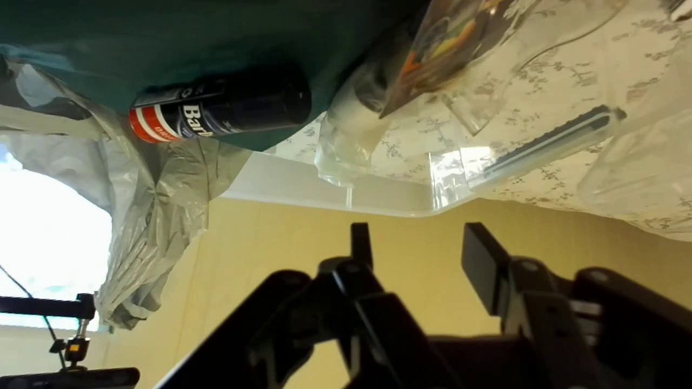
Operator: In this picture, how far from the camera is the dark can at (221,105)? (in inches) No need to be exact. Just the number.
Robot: 9
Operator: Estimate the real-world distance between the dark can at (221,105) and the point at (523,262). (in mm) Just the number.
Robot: 190
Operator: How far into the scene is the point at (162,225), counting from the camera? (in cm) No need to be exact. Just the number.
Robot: 36
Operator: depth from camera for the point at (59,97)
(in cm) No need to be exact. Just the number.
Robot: 33
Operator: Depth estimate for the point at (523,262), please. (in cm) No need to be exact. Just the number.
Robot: 13
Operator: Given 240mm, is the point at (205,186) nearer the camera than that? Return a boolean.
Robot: false
